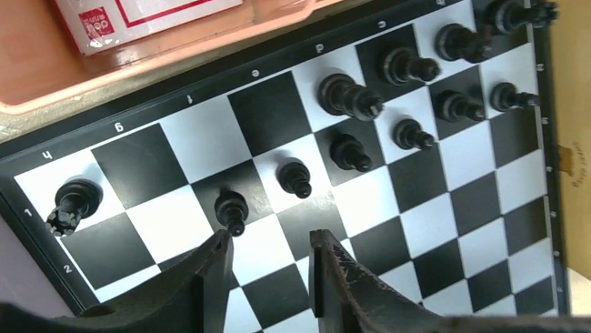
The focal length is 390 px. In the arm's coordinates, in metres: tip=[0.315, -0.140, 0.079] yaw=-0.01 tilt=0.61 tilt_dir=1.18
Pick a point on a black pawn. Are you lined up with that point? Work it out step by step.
Black pawn: at (230, 209)
Spot straight below the gripper: (256, 198)
Gap right in the picture ≈ -0.013 m
Gap up in the picture ≈ -0.004 m
Picture right, in the arm's axes = (cos(yaw), sin(yaw)) = (cos(-0.01), sin(-0.01)) = (1.000, -0.010)
Picture up, in the arm's axes = (-sin(yaw), cos(yaw)) = (0.010, 1.000)
Move = gap right × picture right + gap up × picture up = -0.013 × (1.000, -0.010) + (-0.004) × (0.010, 1.000) = (-0.013, -0.004) m
Goal = tip + move = (0.315, -0.140) + (-0.013, -0.004) = (0.302, -0.144) m
Length of the move = √((-0.013)² + (-0.004)²) = 0.014 m
Lined up (within 0.02 m)? 0.014 < 0.02, so yes
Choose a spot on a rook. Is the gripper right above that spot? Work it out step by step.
Rook: at (76, 200)
Spot straight below the gripper: (256, 198)
Gap right in the picture ≈ -0.076 m
Gap up in the picture ≈ 0.008 m
Picture right, in the arm's axes = (cos(yaw), sin(yaw)) = (cos(-0.01), sin(-0.01)) = (1.000, -0.010)
Picture up, in the arm's axes = (-sin(yaw), cos(yaw)) = (0.010, 1.000)
Move = gap right × picture right + gap up × picture up = -0.076 × (1.000, -0.010) + 0.008 × (0.010, 1.000) = (-0.076, 0.009) m
Goal = tip + move = (0.315, -0.140) + (-0.076, 0.009) = (0.239, -0.131) m
Length of the move = √((-0.076)² + 0.009²) = 0.077 m
Lined up (within 0.02 m)? 0.077 ≥ 0.02, so no
